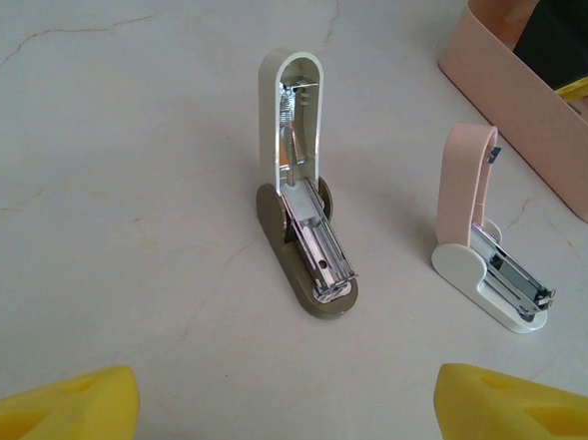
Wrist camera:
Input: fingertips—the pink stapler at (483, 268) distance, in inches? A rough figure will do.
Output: roughly 5 in
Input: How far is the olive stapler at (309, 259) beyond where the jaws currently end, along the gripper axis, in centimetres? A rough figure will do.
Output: roughly 8 cm
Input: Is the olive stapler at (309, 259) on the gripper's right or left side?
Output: right
